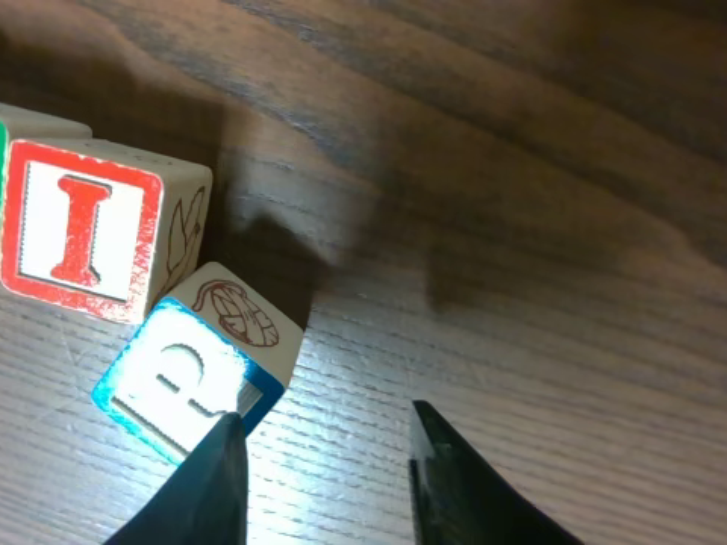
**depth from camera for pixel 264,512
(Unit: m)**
I'd estimate 0.135 metres.

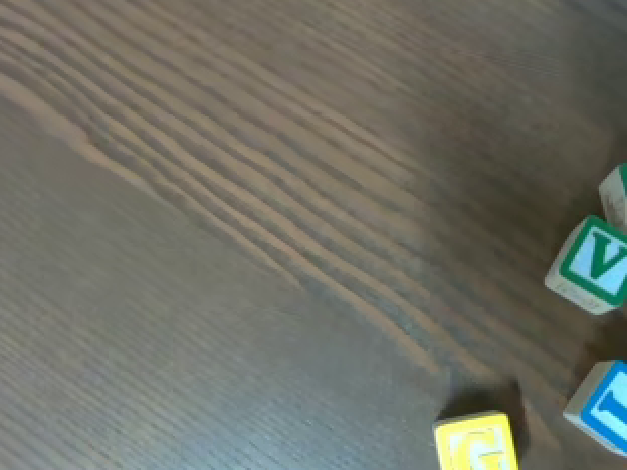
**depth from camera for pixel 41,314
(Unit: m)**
I'd estimate 0.319 metres.

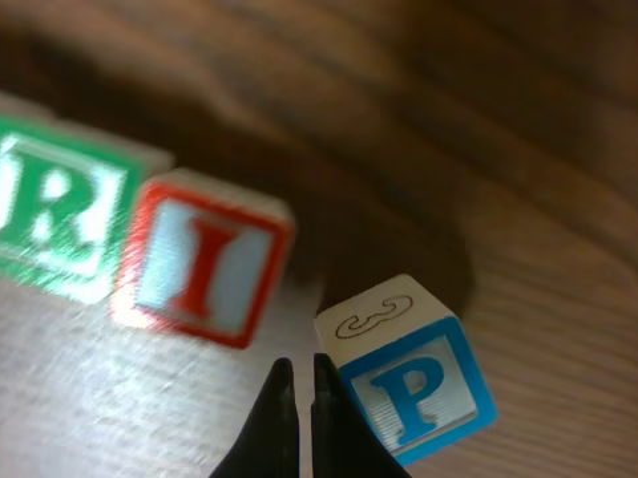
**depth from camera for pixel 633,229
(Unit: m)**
I'd estimate 0.131 metres.

